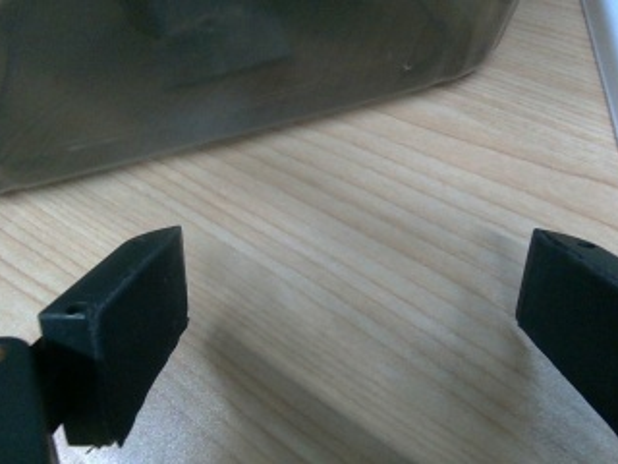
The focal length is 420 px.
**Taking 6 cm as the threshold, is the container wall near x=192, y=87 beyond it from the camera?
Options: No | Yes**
Yes

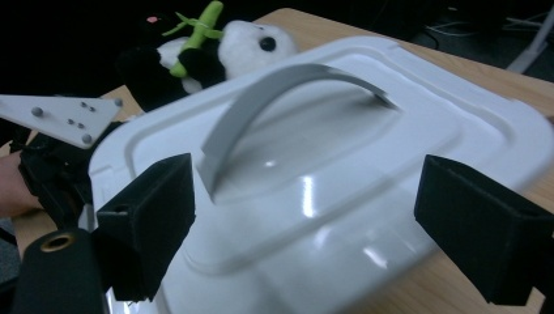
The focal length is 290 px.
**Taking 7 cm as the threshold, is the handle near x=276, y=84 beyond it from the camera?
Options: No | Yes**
Yes

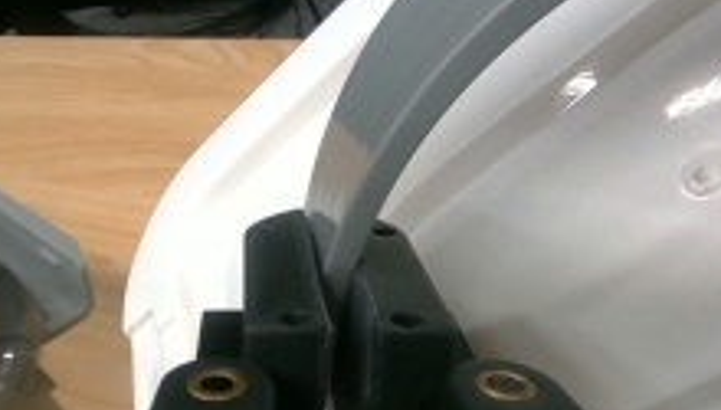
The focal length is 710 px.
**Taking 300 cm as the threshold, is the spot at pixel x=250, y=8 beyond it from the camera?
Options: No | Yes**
No

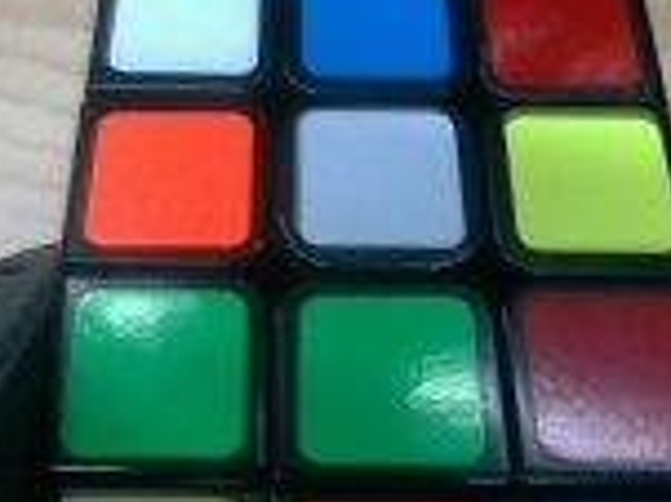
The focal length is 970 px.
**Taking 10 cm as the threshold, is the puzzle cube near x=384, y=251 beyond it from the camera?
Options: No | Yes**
No

